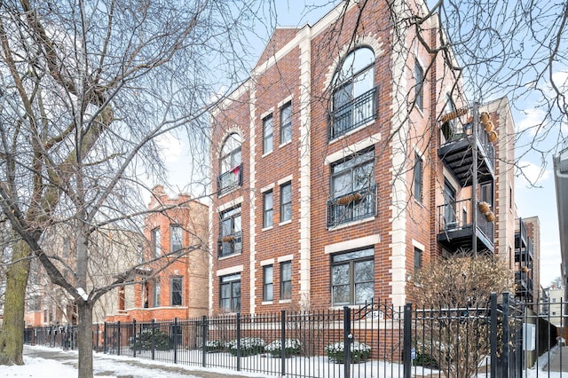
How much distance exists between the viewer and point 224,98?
6070 mm

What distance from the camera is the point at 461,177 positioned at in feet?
58.5

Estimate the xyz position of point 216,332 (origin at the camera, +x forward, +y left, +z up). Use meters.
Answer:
(16.11, 2.45, -5.23)

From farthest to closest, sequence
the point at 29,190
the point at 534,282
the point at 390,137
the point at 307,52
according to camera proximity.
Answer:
the point at 534,282 → the point at 307,52 → the point at 29,190 → the point at 390,137

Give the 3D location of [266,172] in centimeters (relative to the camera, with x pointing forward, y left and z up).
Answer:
(1806, 71, 67)

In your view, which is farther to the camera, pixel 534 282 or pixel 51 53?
pixel 534 282

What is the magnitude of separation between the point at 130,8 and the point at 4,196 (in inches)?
110

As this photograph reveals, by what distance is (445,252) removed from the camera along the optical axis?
15.9 m

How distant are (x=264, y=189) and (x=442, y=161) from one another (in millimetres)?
6839

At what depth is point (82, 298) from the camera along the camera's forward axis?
21.4 ft

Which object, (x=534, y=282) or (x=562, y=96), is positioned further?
(x=534, y=282)

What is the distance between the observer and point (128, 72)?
566 cm

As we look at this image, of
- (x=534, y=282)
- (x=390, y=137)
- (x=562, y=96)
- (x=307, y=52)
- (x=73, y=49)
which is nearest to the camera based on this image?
(x=562, y=96)

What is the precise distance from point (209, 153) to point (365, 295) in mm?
8614

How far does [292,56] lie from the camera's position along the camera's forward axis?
56.0 ft

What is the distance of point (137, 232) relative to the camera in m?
6.59

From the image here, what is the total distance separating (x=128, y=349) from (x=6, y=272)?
708 cm

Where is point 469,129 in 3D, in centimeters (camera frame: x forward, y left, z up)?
(1684, -706, 229)

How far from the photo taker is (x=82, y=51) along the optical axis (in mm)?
5363

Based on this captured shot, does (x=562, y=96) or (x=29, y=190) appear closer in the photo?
(x=562, y=96)

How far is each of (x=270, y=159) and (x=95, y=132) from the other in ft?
37.6

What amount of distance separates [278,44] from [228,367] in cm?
1229

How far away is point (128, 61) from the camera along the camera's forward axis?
557 centimetres
